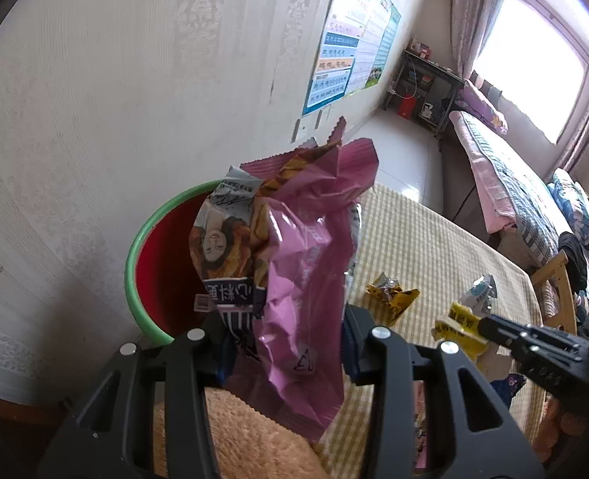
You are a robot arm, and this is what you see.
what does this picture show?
a robot-style gripper holding up a crumpled wrapper in a bedroom, with more wrappers on a table below.
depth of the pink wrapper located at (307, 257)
Around 8.5 cm.
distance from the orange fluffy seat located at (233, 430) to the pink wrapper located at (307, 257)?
Around 13.9 cm.
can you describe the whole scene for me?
a black gripper is holding a crumpled pink and brown wrapper above a table with a checked cloth. more wrappers are scattered on the table, and a red container with a green rim sits by the wall. in the background there's a bed, a bright window and some calendars or posters on the wall.
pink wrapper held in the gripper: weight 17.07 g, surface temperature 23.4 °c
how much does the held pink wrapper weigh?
17.07 g
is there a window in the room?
yes, there's a bright window at the top right.
